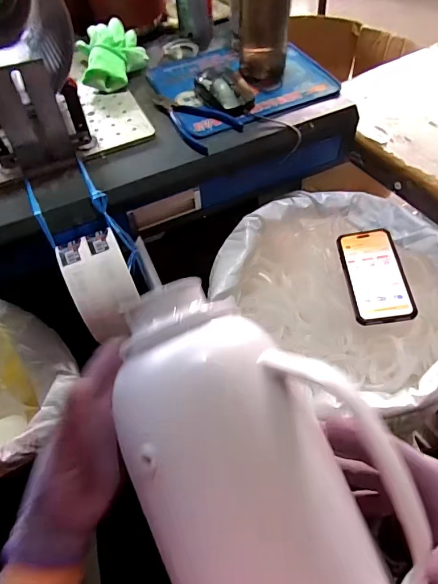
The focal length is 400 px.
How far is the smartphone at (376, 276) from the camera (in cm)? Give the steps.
Opposite edges: (364, 230), (388, 323)
Actual size parallel to the image plane ≈ 14.4 cm
Size in the image = √((388 - 364)² + (323 - 230)²) = 96 px
Depth = focal length · actual size / size in the image = 400 · 14.4 / 96 = 60.0 cm
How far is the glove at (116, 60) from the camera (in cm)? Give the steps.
Opposite edges: (81, 80), (146, 51)
Actual size parallel to the image plane ≈ 11.4 cm
Size in the image = √((146 - 81)² + (80 - 51)²) = 71 px
Depth = focal length · actual size / size in the image = 400 · 11.4 / 71 = 64.2 cm
